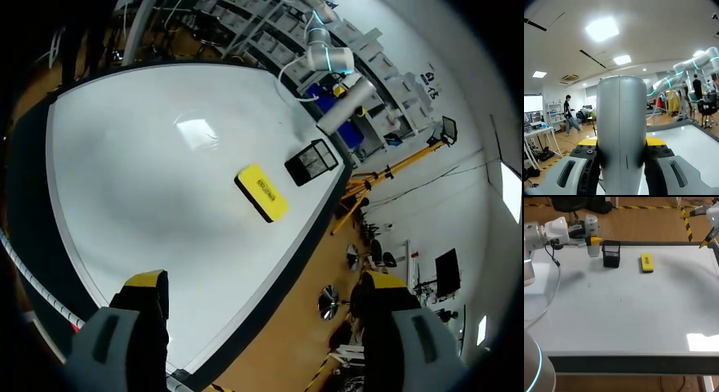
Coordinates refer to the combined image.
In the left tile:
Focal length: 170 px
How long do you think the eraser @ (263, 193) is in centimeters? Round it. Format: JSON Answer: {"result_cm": 11}
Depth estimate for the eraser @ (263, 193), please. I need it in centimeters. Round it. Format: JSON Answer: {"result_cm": 31}
